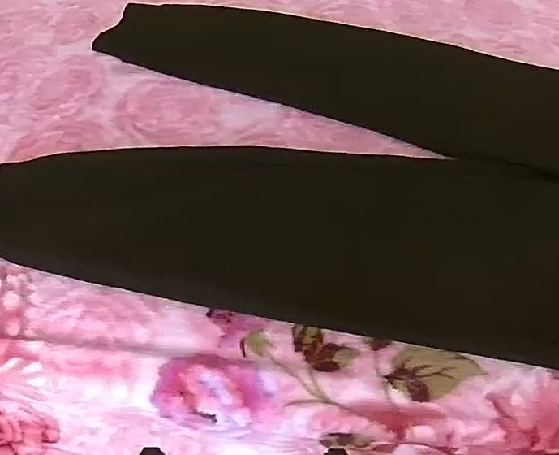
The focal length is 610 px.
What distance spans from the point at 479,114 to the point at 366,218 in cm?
22.3

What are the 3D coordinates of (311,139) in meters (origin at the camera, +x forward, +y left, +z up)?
(0.631, -0.034, 0.092)

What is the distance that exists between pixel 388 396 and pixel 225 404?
0.126 metres

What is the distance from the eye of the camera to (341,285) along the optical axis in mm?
500

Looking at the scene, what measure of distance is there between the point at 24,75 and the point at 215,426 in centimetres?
50.8

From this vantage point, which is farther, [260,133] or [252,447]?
[260,133]

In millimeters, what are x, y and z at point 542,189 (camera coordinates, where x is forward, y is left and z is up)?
(579, -267, 45)

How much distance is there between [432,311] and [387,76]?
0.323 m

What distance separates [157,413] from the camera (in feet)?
1.505

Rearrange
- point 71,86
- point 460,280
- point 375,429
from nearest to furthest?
point 375,429 → point 460,280 → point 71,86

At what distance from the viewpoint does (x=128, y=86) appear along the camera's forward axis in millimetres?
686

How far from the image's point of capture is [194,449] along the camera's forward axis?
499mm

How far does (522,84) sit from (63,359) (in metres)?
0.605

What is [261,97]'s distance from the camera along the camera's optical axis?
66.9 centimetres

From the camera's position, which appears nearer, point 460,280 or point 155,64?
point 460,280

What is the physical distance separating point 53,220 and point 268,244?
0.202 meters

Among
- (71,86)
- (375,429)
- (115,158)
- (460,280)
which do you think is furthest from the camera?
(71,86)

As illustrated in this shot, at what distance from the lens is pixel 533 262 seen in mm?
523

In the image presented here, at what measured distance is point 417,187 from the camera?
574 mm

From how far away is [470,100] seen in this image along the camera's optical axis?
26.59 inches

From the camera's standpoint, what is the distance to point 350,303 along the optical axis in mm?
490

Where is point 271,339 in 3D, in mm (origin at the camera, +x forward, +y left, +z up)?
(474, 6, -88)

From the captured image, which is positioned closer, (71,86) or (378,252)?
(378,252)
